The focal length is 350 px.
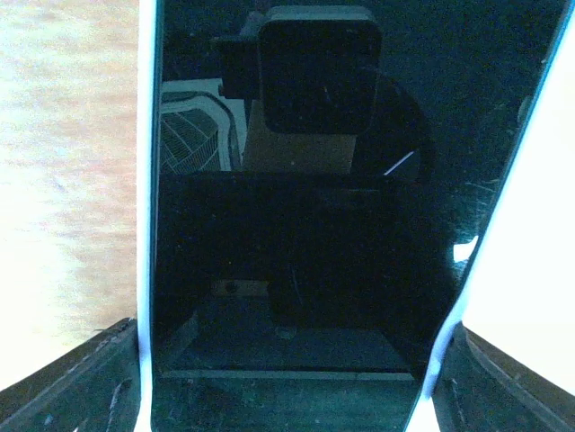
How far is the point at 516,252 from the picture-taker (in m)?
0.091

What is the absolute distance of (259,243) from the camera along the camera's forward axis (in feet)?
0.269

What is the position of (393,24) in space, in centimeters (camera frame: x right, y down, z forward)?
(2.1, -3.6, 6.8)

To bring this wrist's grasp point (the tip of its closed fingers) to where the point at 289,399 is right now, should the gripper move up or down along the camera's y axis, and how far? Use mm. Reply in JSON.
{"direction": "down", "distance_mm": 17}

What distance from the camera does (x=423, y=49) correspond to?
6.9 cm

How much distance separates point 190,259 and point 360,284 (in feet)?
0.135

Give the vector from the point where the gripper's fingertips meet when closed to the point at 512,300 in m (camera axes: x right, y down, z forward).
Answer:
(0.062, -0.010, 0.001)

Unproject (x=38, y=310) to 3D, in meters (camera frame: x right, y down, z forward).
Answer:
(-0.069, 0.027, 0.097)

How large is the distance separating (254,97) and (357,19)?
0.025 metres

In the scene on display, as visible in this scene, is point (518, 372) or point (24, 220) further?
point (24, 220)

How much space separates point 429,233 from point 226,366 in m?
0.061

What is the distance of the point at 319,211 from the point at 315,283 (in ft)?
0.060

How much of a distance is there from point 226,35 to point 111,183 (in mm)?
44

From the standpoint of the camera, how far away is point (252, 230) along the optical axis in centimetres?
8.1

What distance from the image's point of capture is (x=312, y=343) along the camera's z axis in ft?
0.296

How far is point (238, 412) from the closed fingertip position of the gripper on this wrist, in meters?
0.025

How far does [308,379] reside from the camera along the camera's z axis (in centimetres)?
9.4

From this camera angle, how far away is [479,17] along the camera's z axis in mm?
67

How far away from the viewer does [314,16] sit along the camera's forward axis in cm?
6.7

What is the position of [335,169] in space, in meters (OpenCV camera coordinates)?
(0.011, -0.010, 0.077)

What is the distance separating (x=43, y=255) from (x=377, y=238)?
85mm

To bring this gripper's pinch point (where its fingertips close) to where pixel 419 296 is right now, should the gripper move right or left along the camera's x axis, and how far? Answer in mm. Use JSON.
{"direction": "right", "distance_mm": 32}

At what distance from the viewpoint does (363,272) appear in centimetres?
8.4
